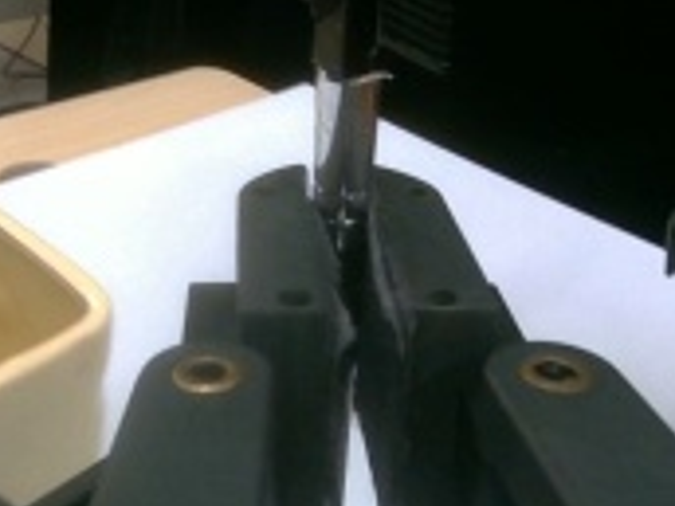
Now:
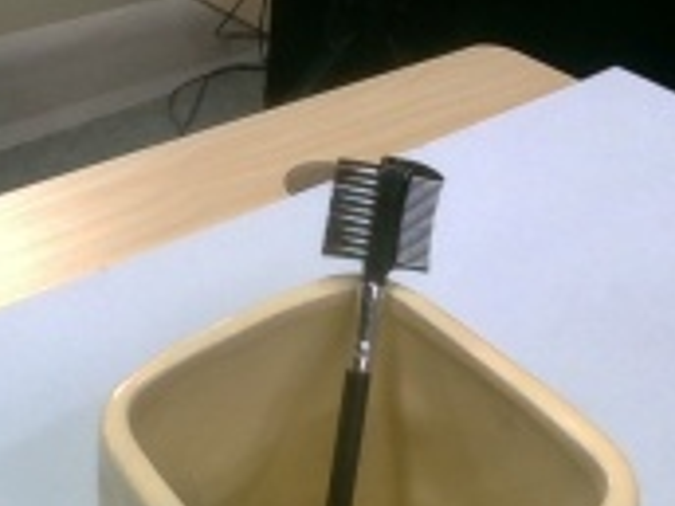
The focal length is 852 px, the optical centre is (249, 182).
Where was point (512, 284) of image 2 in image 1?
[173, 249]
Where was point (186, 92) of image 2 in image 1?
out of view
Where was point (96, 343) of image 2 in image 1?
out of view
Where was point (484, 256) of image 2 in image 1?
[155, 229]
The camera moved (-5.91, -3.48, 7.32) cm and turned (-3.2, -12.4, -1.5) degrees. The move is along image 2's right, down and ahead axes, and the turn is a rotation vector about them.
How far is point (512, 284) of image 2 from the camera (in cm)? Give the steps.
Match in image 1: (173, 249)
Lens distortion: small
With the camera's turn undone = (173, 249) rotated by (3.2, 12.4, 1.5) degrees = (357, 202)
Disparity in x = 357 - 512 = -155 px
Pixels from centre = 357 - 249 = 108 px
Depth = (focal length * move right - pixels from centre * move ahead) / disparity = (852 * (-5.91) - 108 * 7.32) / (-155) = (-5035.32 - 790.56) / (-155) = -5825.88 / (-155) = 37.6 cm
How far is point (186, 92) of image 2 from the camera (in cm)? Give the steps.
Match in image 1: out of view, so can't triangulate
Depth by eye: about 194.7 cm
